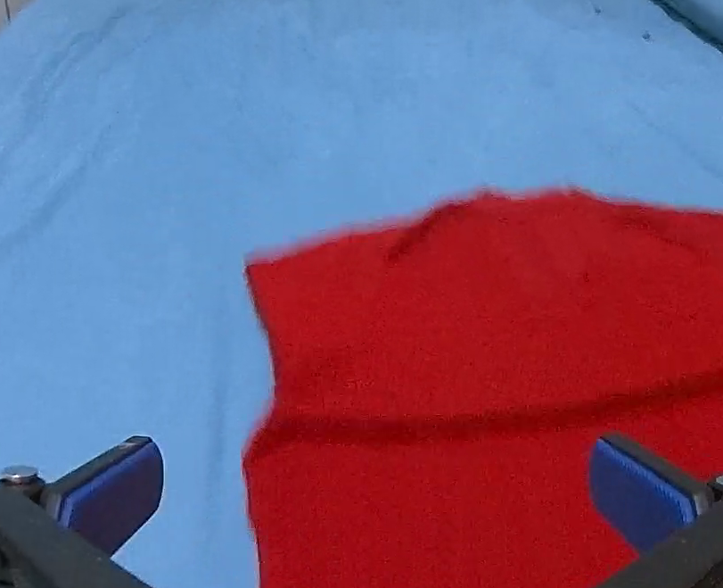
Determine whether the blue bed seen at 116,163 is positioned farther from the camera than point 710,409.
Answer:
Yes
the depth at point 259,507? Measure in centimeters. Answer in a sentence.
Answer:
Seen from the camera, point 259,507 lies at a depth of 30.8 cm.
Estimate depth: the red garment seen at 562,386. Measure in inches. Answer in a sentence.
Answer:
The z-distance from the camera to the red garment seen at 562,386 is 14.5 in.
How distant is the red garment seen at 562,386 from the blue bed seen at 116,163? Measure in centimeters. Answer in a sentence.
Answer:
The distance of the blue bed seen at 116,163 from the red garment seen at 562,386 is about 42.2 cm.
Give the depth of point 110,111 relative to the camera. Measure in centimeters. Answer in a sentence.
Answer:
From where the picture was taken, point 110,111 is about 64.9 cm away.
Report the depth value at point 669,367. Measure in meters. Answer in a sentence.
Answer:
In this image, the depth of point 669,367 is roughly 0.375 m.
